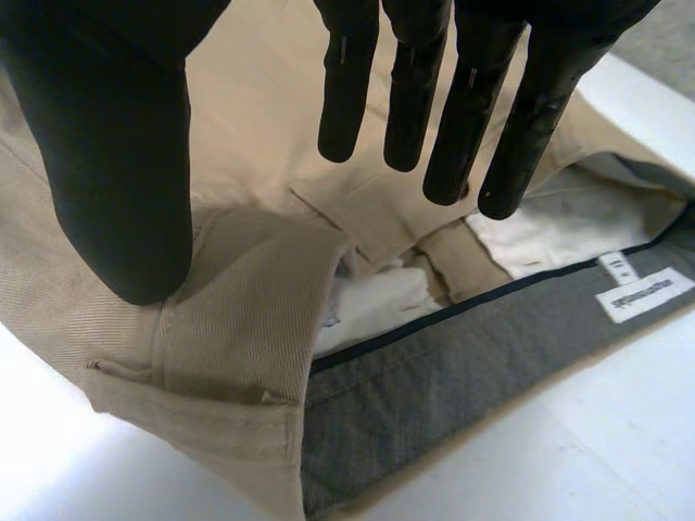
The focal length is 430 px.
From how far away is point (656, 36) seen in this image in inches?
20.20

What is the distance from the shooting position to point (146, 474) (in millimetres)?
216

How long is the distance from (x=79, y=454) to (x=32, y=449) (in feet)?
0.07

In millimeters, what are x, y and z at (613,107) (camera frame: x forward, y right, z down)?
(500, 318, -176)

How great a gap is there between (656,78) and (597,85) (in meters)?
0.08

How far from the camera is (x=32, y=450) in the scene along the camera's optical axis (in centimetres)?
21.3

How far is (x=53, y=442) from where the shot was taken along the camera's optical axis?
0.22 metres

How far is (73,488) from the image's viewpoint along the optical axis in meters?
0.21

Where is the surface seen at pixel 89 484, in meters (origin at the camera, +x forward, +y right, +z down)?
(0.210, -0.126, 0.113)

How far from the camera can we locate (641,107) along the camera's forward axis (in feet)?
1.64

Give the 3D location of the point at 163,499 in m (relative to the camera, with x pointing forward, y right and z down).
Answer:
(0.212, -0.090, 0.122)

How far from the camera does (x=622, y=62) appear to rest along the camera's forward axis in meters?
0.54

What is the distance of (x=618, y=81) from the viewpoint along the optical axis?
20.51 inches

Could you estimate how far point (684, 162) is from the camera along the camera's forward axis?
459mm
